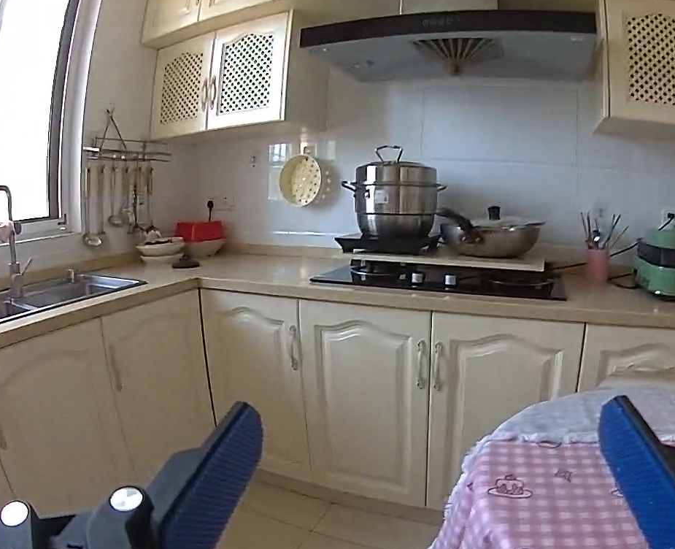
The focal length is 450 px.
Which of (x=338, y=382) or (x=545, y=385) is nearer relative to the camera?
(x=545, y=385)

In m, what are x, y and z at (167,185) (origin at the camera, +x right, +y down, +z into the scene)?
(-0.832, -0.421, 2.035)

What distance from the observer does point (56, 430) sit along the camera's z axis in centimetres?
97.3

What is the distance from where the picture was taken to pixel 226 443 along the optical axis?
0.107 m

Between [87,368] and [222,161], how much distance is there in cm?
129.9

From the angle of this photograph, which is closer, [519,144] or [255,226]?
[519,144]

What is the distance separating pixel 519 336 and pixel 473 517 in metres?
0.698

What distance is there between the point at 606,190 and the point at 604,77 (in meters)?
0.468

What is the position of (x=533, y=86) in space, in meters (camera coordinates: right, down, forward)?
(0.705, -0.716, 1.463)

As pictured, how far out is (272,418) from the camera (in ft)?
4.854

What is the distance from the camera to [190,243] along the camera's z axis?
195.0cm

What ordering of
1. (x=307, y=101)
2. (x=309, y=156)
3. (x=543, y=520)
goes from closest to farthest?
(x=543, y=520), (x=307, y=101), (x=309, y=156)

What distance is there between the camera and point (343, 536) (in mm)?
1282

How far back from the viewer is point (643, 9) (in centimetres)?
97.6

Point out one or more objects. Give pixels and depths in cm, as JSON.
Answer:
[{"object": "counter cabinets", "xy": [367, 391], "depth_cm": 129.9}, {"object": "floor", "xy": [278, 545], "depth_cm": 123.9}]

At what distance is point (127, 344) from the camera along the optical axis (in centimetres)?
122.5

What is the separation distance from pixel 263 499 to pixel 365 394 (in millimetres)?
617

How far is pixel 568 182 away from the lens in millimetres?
1453
